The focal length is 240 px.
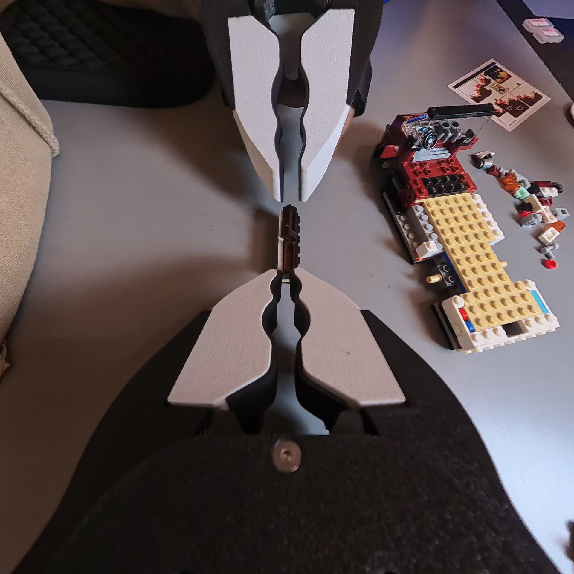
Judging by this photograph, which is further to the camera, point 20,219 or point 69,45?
point 69,45

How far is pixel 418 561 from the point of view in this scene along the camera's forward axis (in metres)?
0.037

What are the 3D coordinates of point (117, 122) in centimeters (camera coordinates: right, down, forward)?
(-14.1, -13.8, 20.1)

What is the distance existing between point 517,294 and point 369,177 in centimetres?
13.7

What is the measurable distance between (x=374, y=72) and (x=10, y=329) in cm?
38.2

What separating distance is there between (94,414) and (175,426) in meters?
0.109

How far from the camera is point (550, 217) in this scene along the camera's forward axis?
8.16 inches

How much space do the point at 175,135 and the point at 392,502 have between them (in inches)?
10.08

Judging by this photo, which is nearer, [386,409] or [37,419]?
[386,409]

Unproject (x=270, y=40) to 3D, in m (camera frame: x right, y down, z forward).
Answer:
(-0.009, -0.129, 0.126)

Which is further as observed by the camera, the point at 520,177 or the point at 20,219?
the point at 520,177

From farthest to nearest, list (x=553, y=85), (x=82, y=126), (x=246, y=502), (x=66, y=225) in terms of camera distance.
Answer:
(x=553, y=85)
(x=82, y=126)
(x=66, y=225)
(x=246, y=502)

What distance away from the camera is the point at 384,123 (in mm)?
234

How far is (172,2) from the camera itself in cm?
20.7

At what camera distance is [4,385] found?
12.9cm

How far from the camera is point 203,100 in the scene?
220mm

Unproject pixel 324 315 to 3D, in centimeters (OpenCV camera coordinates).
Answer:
(1.4, 1.1, 9.3)

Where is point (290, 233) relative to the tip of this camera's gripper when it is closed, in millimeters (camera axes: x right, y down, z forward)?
(2, -26, 12)

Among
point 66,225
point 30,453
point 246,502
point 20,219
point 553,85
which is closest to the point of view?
point 246,502

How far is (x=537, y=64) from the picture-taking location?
0.302 m

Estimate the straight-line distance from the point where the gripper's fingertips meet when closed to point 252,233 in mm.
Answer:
52

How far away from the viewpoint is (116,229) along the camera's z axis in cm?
16.8

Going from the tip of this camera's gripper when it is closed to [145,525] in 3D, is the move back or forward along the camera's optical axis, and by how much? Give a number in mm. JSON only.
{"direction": "back", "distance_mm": 103}

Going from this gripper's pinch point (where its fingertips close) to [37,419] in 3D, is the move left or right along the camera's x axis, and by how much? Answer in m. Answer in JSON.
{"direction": "left", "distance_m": 0.129}

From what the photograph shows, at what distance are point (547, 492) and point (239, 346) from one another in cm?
19.8

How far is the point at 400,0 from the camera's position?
1.063 ft

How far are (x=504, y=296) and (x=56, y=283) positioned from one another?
11.24 inches
